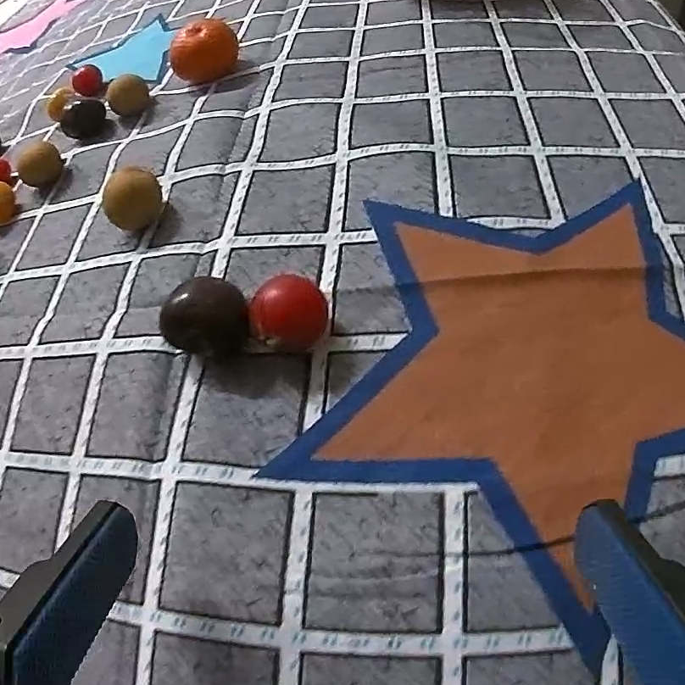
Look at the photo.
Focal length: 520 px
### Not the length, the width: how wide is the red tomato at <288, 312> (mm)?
23 millimetres.

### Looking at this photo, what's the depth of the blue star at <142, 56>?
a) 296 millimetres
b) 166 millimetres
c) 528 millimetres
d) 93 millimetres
a

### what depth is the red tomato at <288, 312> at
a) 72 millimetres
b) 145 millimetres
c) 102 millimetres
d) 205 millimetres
b

